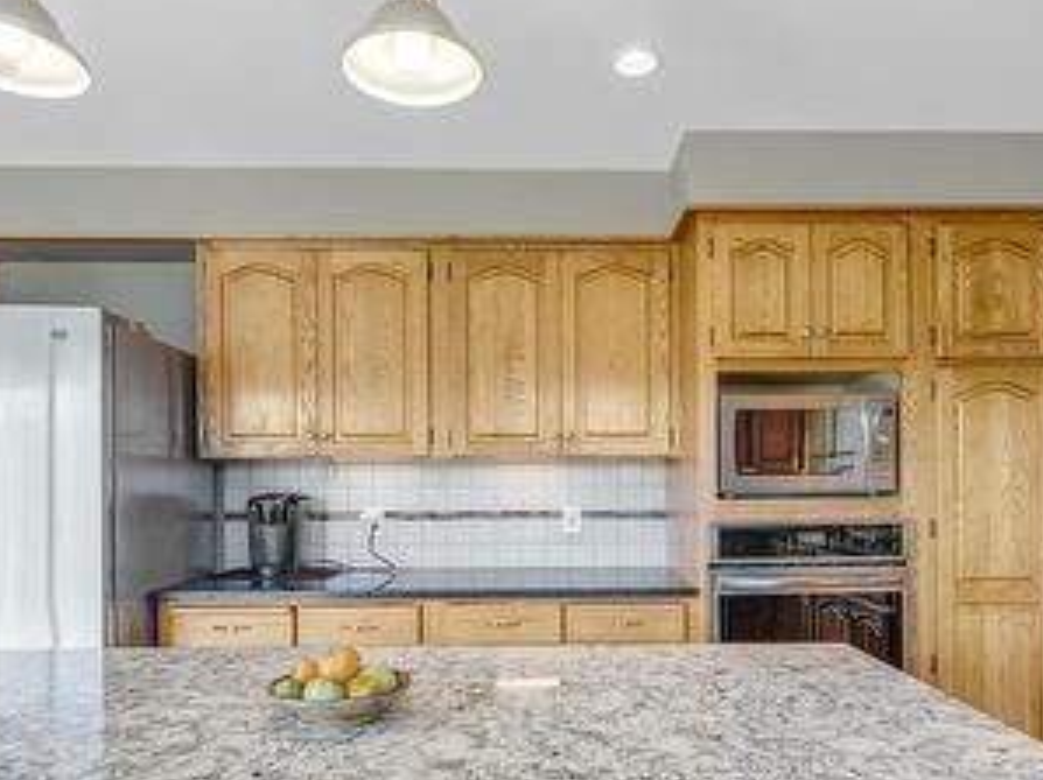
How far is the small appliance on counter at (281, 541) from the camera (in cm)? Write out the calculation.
Opposite edges: (277, 491), (277, 579)
True span ≈ 34.3 cm
Span in the image = 579 - 491 = 88 px
Focal length ≈ 900 px
Depth = focal length · true span / span in the image = 900 · 34.3 / 88 = 350.8 cm
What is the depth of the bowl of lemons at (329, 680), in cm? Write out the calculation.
Opposite edges: (266, 687), (409, 686)
True span ≈ 20.6 cm
Span in the image = √((409 - 266)² + (687 - 686)²) = 143 px
Depth = focal length · true span / span in the image = 900 · 20.6 / 143 = 129.7 cm
